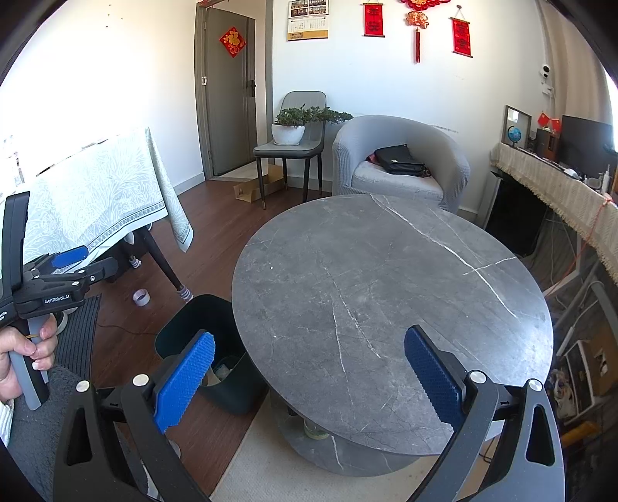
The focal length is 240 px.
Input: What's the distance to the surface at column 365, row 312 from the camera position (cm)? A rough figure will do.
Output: 24 centimetres.
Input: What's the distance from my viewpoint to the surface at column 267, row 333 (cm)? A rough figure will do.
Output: 22 centimetres.
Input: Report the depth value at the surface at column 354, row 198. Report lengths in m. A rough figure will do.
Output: 0.48 metres.
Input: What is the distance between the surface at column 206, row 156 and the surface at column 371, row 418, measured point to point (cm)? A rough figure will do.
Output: 261 centimetres.
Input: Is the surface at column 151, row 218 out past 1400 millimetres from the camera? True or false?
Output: False.
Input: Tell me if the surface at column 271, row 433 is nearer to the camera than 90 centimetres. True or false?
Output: True.
